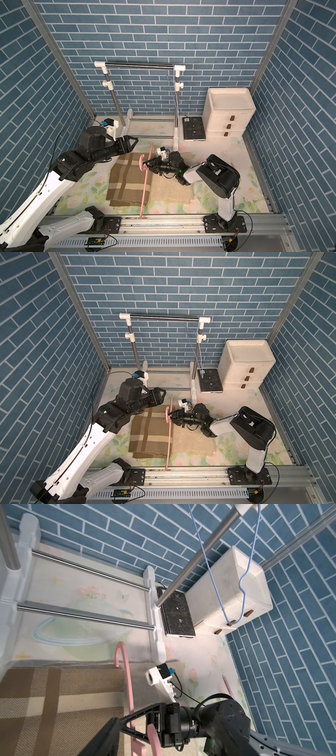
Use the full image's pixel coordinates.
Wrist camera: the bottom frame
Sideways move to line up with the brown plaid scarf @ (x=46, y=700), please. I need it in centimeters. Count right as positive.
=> -24.3
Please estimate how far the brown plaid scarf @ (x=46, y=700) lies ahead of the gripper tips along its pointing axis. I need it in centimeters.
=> 13.9
